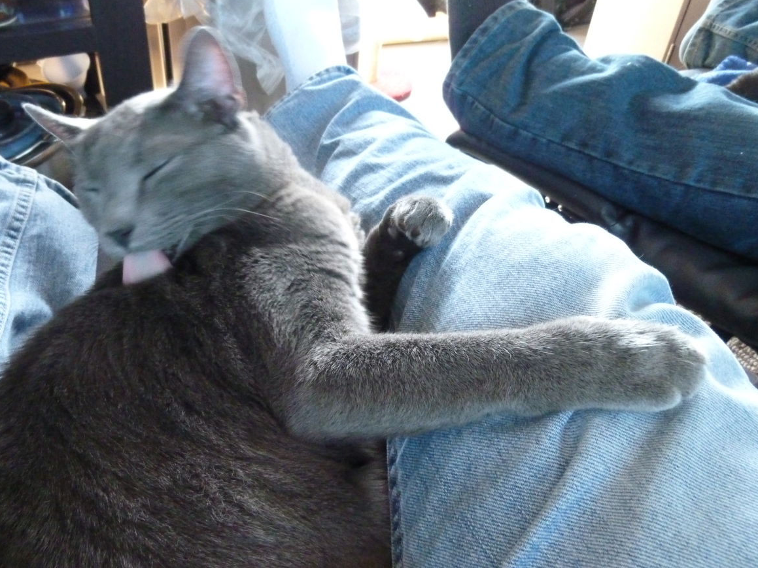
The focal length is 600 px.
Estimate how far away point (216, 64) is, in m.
0.397
